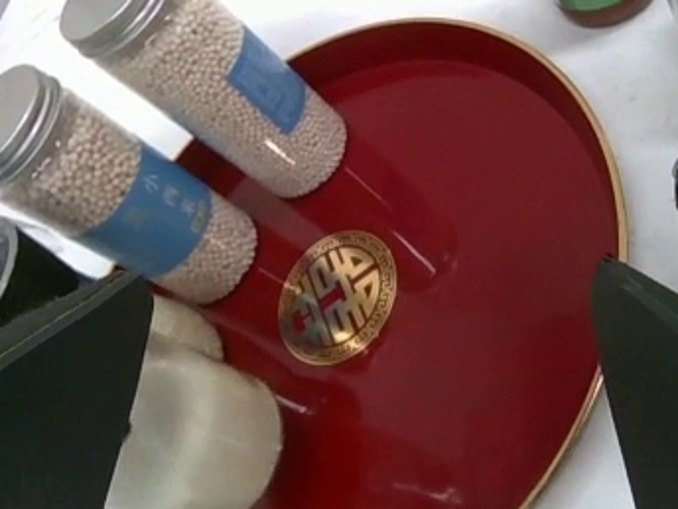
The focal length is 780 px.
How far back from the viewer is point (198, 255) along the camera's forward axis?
40.3cm

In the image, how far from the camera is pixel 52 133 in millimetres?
334

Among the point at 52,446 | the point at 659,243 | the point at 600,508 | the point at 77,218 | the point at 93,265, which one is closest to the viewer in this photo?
the point at 52,446

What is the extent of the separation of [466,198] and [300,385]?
0.12 m

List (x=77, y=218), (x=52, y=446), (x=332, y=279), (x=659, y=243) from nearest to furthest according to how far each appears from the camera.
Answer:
(x=52, y=446)
(x=659, y=243)
(x=77, y=218)
(x=332, y=279)

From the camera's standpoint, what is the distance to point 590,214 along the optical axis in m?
0.32

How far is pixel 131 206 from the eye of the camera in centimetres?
36.8

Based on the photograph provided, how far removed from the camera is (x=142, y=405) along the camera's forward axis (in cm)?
28.1

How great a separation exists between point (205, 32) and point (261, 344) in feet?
0.51

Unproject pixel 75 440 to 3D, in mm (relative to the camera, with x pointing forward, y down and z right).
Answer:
(121, 27, -39)

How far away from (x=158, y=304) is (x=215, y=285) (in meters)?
0.04

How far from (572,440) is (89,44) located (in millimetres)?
249

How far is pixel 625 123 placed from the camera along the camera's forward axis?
1.101 feet

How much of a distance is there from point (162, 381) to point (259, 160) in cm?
14.9

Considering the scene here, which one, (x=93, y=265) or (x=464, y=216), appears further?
(x=93, y=265)

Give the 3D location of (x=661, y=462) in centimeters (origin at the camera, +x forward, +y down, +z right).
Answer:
(11.0, 3.0, 4.6)

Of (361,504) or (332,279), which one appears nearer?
(361,504)

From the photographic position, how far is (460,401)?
12.75 inches

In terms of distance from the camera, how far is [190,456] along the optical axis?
0.953ft

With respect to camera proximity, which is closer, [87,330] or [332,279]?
[87,330]

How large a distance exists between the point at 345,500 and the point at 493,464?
0.07m

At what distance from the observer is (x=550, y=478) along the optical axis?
0.27 m

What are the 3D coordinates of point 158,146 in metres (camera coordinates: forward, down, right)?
(0.537, -0.074, -0.123)
